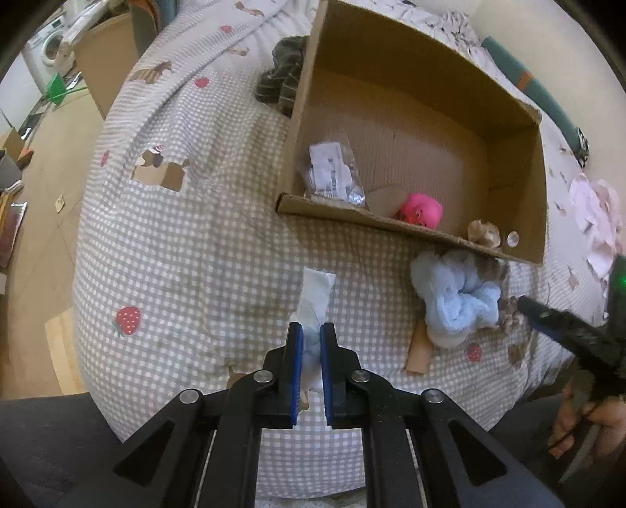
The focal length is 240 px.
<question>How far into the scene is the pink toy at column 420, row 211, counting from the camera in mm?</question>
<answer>approx. 207 millimetres</answer>
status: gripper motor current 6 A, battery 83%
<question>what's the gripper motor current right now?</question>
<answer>the gripper motor current is 6 A.</answer>
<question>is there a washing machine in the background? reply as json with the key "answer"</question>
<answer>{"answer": "yes"}</answer>
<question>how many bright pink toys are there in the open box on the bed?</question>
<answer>just one</answer>
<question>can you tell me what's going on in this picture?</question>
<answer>a gripper is reaching over a checked bedspread towards a strip of white material, with an open cardboard box and a fluffy pale blue cloth nearby.</answer>
